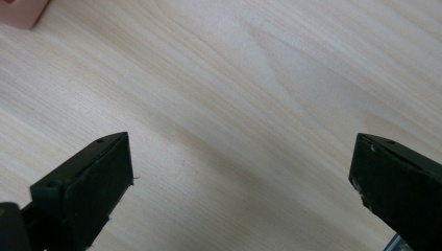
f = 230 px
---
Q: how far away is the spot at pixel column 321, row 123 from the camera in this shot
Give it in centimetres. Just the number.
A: 13.1
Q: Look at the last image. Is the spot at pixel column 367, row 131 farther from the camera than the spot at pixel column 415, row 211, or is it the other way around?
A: spot at pixel column 367, row 131
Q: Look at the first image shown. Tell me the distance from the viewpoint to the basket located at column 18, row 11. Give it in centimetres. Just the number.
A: 11.3
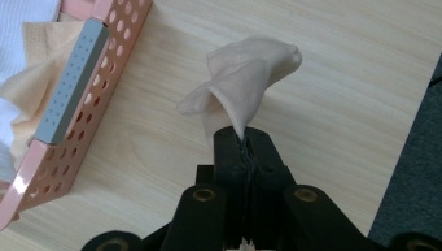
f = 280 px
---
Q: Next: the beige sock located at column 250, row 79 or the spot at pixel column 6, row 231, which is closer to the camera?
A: beige sock located at column 250, row 79
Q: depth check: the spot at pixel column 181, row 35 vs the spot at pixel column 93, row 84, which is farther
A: spot at pixel column 181, row 35
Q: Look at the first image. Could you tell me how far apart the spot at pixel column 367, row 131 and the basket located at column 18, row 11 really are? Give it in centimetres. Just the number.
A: 19.7
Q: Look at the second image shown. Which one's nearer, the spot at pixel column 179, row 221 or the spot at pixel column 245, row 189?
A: spot at pixel column 179, row 221
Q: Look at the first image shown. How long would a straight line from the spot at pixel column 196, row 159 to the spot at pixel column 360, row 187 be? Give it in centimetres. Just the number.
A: 8.4
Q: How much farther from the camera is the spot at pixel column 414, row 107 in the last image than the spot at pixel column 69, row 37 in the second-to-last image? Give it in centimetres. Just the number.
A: 10.5
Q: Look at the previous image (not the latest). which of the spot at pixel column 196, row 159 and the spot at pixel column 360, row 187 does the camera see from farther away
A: spot at pixel column 196, row 159
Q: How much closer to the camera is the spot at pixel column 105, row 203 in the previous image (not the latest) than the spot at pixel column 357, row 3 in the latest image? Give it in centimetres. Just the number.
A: 17.4
